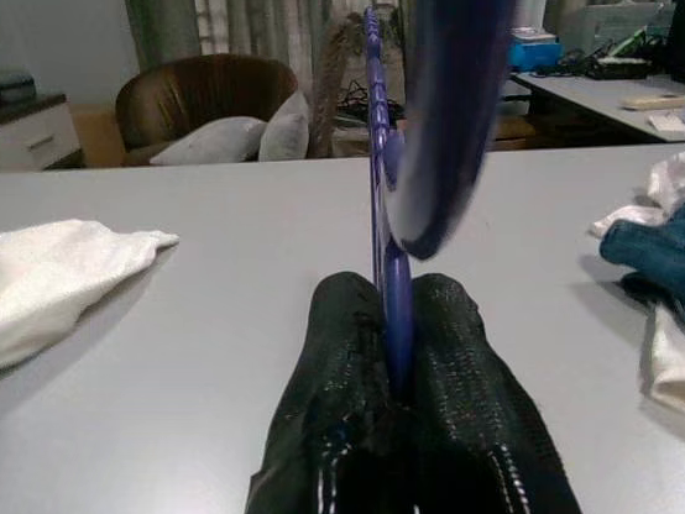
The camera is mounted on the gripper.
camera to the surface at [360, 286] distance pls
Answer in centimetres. 8.7 centimeters.
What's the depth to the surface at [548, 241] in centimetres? 48.2 centimeters.
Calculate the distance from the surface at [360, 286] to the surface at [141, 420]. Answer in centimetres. 26.9 centimeters.
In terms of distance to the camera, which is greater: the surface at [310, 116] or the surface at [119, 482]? The surface at [310, 116].
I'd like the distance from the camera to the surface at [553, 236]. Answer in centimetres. 48.9 centimeters.
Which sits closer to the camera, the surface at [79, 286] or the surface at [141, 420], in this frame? The surface at [141, 420].
